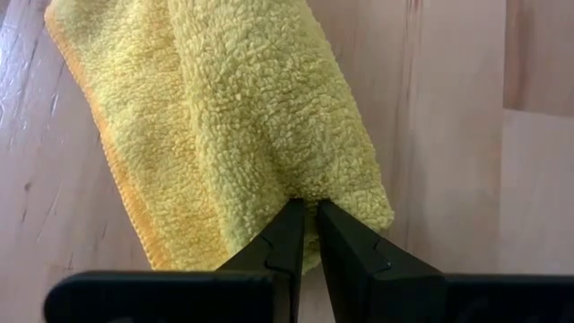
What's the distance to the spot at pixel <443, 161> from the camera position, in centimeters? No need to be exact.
11 centimeters

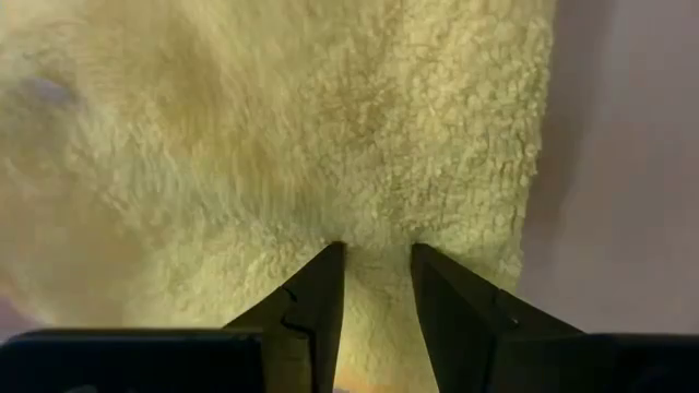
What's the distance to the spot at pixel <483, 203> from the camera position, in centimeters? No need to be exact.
10 centimeters

